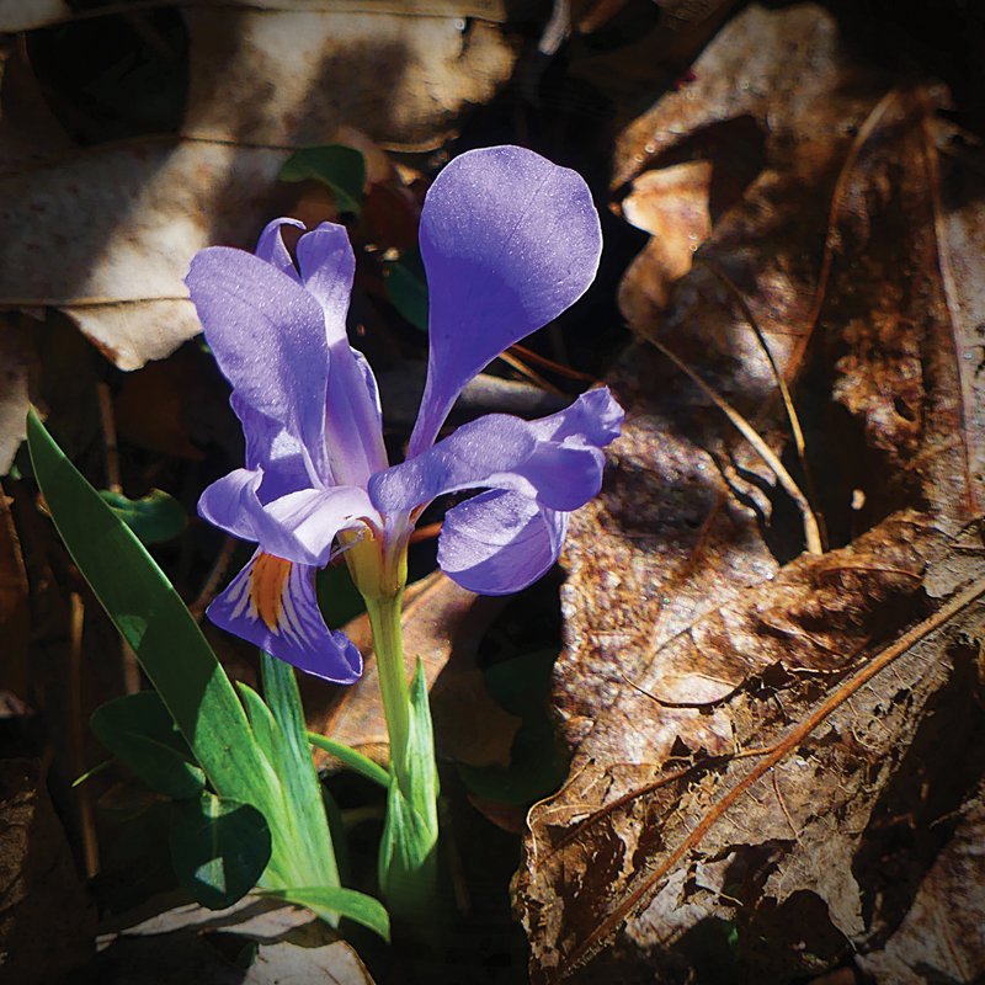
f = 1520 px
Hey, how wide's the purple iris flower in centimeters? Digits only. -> 5.2
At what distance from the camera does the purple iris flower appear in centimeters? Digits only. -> 14.8
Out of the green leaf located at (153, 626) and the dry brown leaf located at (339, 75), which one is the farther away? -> dry brown leaf
